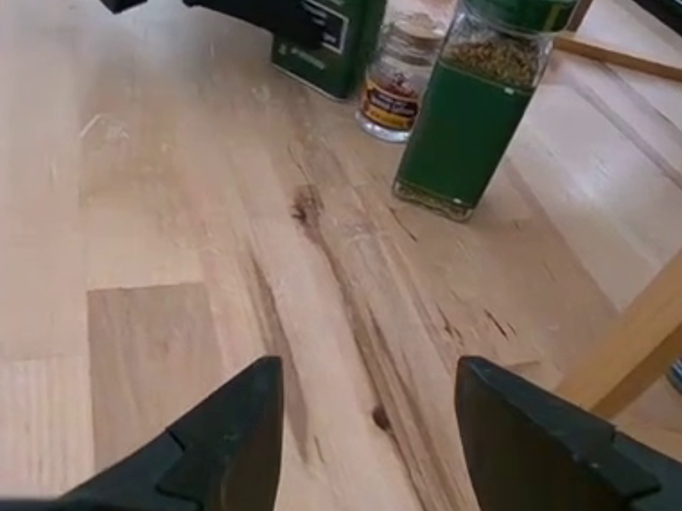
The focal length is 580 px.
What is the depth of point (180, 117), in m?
0.30
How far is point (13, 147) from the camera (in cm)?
26.0
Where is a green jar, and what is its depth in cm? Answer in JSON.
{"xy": [515, 0], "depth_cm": 21.5}
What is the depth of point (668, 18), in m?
0.57
